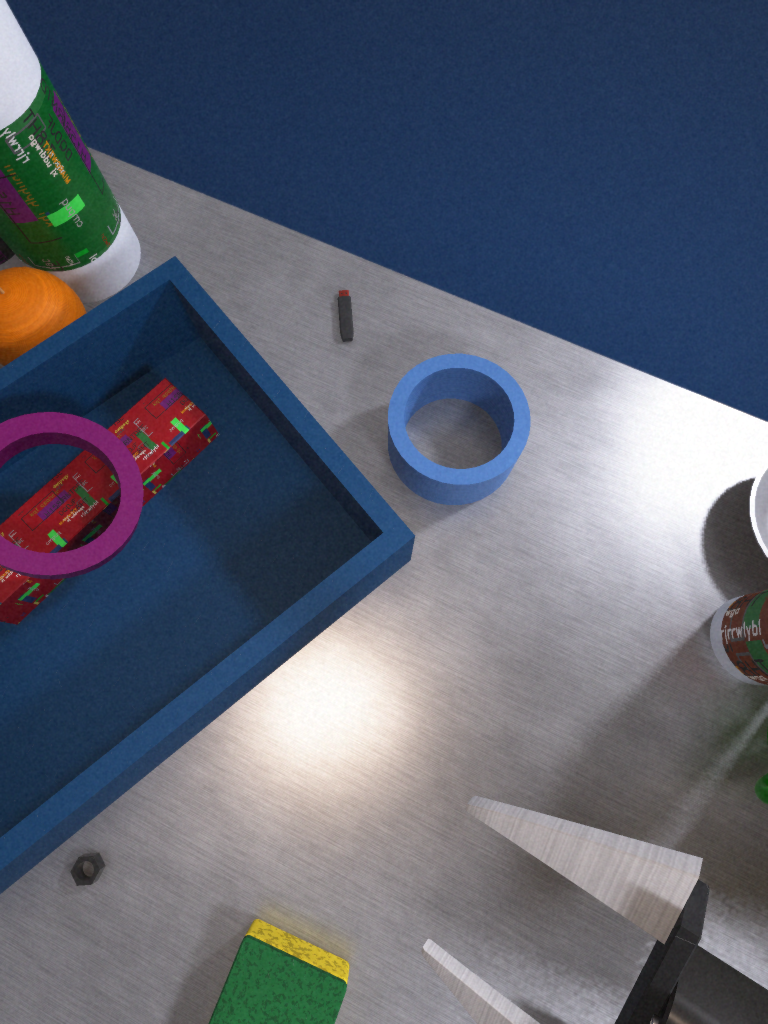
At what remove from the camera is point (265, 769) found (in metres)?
0.405

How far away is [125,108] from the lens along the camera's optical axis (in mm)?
1771

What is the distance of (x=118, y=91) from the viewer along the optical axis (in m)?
1.788

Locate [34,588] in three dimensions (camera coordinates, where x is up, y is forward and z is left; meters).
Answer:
(-0.052, 0.414, 0.236)

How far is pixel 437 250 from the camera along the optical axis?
5.357 feet

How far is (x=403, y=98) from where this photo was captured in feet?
5.829

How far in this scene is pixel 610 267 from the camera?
63.62 inches

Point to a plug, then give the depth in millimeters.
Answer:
(345, 316), 492 millimeters

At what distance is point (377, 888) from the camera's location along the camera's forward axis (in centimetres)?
38.6

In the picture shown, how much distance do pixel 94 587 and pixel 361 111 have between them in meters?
1.801

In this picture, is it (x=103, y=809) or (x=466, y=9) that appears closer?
(x=103, y=809)

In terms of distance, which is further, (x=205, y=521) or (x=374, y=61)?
(x=374, y=61)

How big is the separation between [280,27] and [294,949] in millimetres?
2298

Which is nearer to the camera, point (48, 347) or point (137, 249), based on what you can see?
point (48, 347)

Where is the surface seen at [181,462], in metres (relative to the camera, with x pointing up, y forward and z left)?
(0.036, 0.451, 0.149)

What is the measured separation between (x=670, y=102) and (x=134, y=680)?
2.122m

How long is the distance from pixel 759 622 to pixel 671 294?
4.824ft

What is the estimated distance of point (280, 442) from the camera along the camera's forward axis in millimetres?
466
